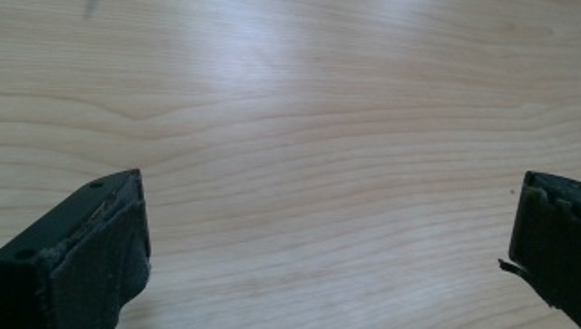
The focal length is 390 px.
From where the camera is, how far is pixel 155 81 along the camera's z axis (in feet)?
0.54

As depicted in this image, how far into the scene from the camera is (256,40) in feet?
0.68

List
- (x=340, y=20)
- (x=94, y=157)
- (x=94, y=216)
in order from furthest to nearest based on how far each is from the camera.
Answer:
(x=340, y=20) → (x=94, y=157) → (x=94, y=216)

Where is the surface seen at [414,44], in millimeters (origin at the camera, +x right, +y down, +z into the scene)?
(79, -76, 250)

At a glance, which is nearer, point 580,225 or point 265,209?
point 580,225

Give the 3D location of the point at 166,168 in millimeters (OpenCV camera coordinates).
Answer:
(-44, 1, 138)

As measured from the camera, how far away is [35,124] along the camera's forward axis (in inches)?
5.32

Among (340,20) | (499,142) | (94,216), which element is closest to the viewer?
(94,216)

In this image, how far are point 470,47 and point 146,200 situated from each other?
24.0 centimetres

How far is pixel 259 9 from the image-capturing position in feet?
0.74

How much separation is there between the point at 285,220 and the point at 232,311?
0.04 meters

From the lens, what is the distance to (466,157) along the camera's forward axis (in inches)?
7.44

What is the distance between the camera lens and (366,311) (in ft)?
0.40

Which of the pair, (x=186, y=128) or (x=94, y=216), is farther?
(x=186, y=128)

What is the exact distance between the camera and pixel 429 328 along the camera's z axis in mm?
125

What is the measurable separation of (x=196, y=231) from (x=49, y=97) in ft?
0.26

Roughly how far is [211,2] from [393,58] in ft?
0.35

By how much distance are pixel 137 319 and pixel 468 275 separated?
0.376 feet

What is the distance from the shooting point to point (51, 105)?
0.14 m

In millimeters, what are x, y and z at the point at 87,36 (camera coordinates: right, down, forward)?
(-90, -56, 172)

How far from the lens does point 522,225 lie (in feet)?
0.28

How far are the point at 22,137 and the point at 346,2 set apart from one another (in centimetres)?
20.8
